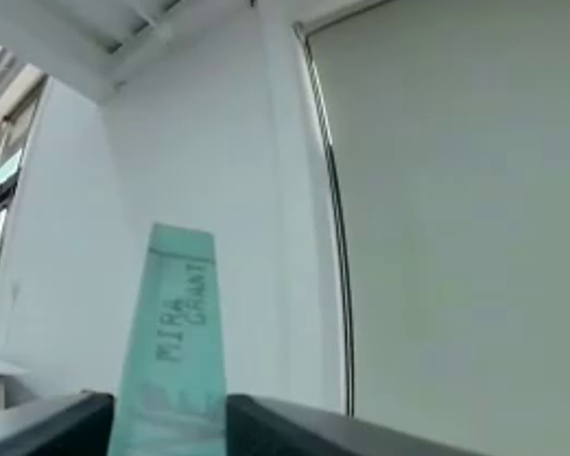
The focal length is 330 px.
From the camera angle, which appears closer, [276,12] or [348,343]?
[348,343]

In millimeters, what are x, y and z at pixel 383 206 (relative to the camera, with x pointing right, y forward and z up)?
(323, 1127, 71)

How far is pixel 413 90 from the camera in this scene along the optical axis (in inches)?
46.94

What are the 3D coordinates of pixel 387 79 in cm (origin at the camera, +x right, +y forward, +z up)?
(40.9, 124.6, 55.2)

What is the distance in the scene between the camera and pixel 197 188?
1.227m

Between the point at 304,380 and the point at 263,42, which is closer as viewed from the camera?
the point at 304,380

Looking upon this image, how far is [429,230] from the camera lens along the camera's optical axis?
1047mm

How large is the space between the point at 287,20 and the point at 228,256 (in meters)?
1.074

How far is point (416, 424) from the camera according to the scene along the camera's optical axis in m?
0.886

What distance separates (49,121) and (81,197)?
1255 millimetres

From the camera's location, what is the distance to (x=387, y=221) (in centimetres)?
110.7

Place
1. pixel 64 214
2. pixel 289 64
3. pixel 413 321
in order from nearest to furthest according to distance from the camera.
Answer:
1. pixel 413 321
2. pixel 289 64
3. pixel 64 214

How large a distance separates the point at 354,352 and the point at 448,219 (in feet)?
1.604

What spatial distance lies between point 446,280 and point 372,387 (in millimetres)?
376

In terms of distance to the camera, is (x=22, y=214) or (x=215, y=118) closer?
(x=215, y=118)

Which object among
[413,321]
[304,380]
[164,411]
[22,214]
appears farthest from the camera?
[22,214]

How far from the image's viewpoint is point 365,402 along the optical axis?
0.958 meters

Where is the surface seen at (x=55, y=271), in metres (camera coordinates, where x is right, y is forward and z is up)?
(-1.247, 1.501, -0.248)

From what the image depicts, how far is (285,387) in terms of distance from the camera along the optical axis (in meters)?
0.865

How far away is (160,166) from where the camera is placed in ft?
4.464

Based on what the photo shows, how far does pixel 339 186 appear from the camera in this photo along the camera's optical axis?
121.2 centimetres

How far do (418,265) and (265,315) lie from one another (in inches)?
19.07

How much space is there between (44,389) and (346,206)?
5.412 feet
